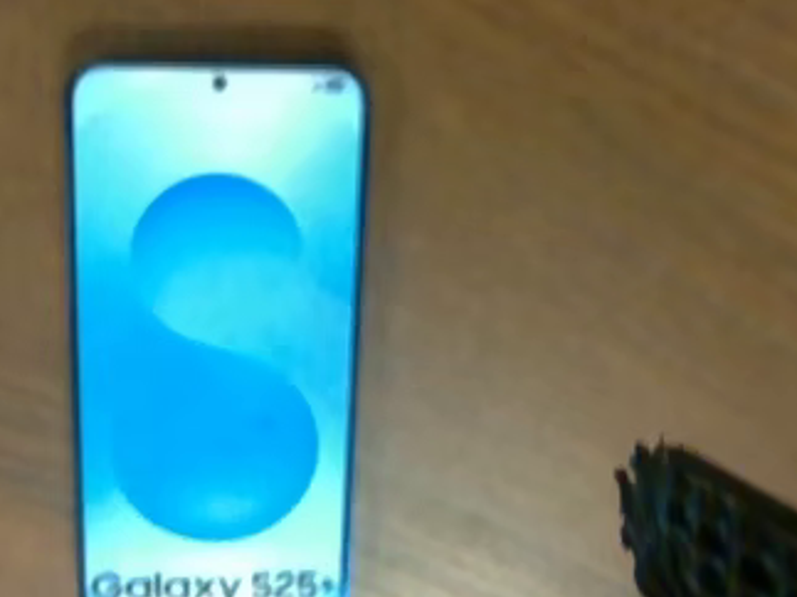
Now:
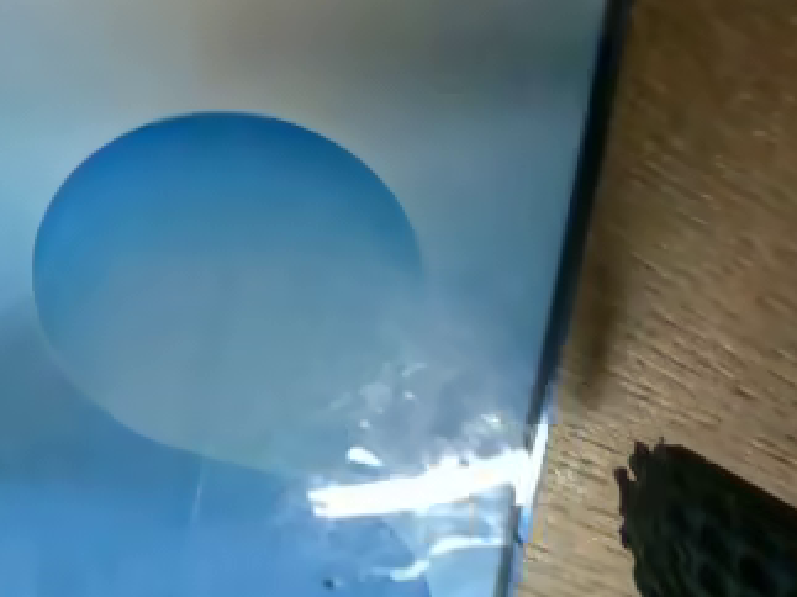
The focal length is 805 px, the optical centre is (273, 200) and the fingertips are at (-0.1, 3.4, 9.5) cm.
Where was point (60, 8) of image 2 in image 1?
[158, 138]
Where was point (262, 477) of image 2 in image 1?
[235, 364]
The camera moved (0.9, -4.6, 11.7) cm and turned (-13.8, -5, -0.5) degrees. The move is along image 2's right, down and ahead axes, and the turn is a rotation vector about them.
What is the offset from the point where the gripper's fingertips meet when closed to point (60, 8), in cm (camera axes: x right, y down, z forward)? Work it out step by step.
Match in image 1: (158, 138)
Lens distortion: small
With the camera's turn undone = (158, 138) rotated by (13.8, 5, 0.5) degrees = (227, -64)
Shift in x = 227 - 60 = 167 px
Pixels from centre = 227 - 273 = -46 px
Depth = (focal length * move right - pixels from centre * move ahead) / shift = (805 * 0.9 - (-46) * 11.7) / 167 = (724.5 - (-538.2)) / 167 = 1262.7 / 167 = 7.6 cm
Right of the camera = (x - centre x) * depth / focal length = (60 - 273) * 7.6 / 805 = -2.0 cm
Down from the camera = (y - centre y) * depth / focal length = (8 - 200) * 7.6 / 805 = -1.8 cm
From the fingertips = (right, down, depth) - fingertips = (-2.0, -1.8, 7.6) - (-0.1, 3.4, 9.5) = (-1.9, -5.2, -1.9) cm
Would the fingertips close on that exact spot? no
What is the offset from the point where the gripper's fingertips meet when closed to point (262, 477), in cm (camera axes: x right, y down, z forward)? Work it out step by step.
Match in image 1: (235, 364)
Lens distortion: small
With the camera's turn undone = (235, 364) rotated by (13.8, 5, 0.5) degrees = (305, 168)
Shift in y = 168 - 477 = -309 px
Pixels from centre = 168 - 200 = -32 px
Depth = (focal length * move down - pixels from centre * move ahead) / shift = (805 * (-4.6) - (-32) * 11.7) / (-309) = (-3703 - (-374.4)) / (-309) = -3328.6 / (-309) = 10.8 cm
Right of the camera = (x - centre x) * depth / focal length = (262 - 273) * 10.8 / 805 = -0.1 cm
Down from the camera = (y - centre y) * depth / focal length = (477 - 200) * 10.8 / 805 = 3.7 cm
From the fingertips = (right, down, depth) - fingertips = (-0.1, 3.7, 10.8) - (-0.1, 3.4, 9.5) = (0.0, 0.3, 1.3) cm
Would the fingertips close on that exact spot? maybe
